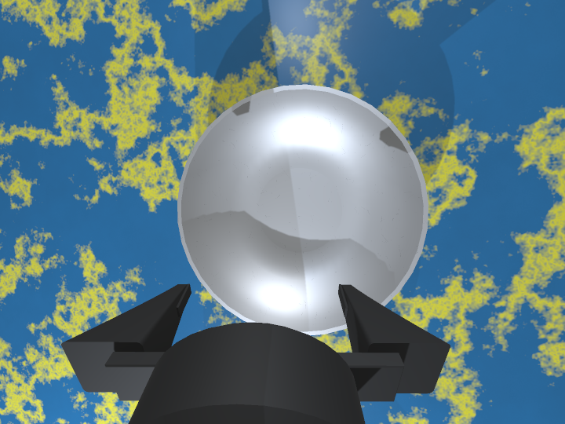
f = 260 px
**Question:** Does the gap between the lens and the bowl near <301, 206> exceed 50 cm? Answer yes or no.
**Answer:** no

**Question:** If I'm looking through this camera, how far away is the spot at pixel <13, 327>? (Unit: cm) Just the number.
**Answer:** 28.0

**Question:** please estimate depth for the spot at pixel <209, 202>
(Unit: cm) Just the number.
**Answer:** 21.1

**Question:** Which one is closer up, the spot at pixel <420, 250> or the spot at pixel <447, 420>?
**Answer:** spot at pixel <420, 250>

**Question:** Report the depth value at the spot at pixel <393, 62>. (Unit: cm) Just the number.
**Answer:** 20.3

